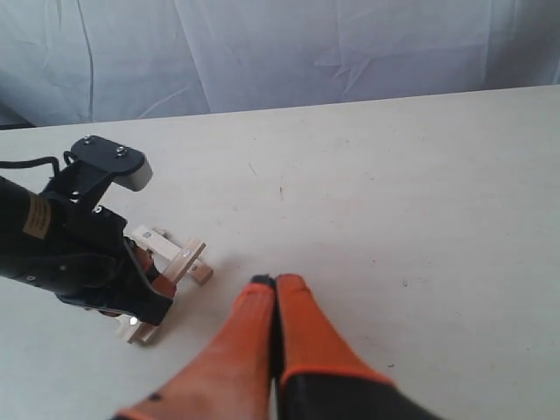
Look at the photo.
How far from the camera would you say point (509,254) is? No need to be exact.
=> 41 centimetres
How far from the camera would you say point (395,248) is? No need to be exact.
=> 44 centimetres
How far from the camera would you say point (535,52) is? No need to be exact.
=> 67 centimetres
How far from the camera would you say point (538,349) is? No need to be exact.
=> 35 centimetres
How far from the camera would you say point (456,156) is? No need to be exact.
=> 52 centimetres
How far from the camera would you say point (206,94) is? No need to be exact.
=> 79 centimetres
